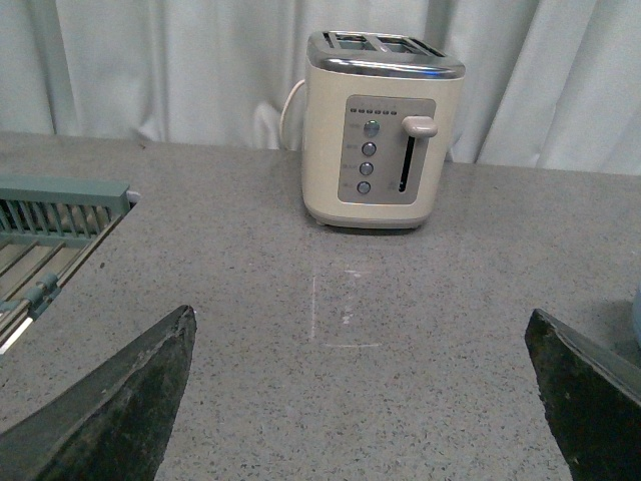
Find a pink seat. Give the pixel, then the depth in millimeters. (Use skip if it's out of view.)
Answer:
skip
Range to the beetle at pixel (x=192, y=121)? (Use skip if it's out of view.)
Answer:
skip
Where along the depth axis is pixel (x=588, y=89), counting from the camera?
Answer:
607 millimeters
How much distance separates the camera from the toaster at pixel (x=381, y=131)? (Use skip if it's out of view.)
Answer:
385 millimeters
